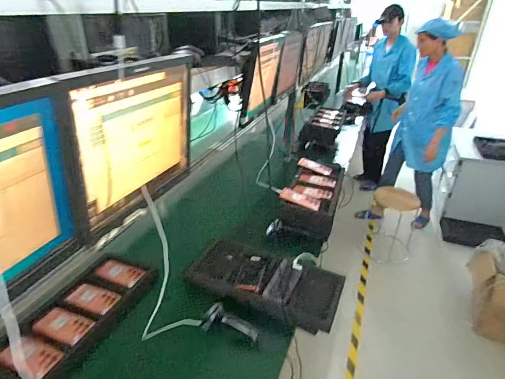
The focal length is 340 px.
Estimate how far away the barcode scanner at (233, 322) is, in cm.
102.9
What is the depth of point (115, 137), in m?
0.699
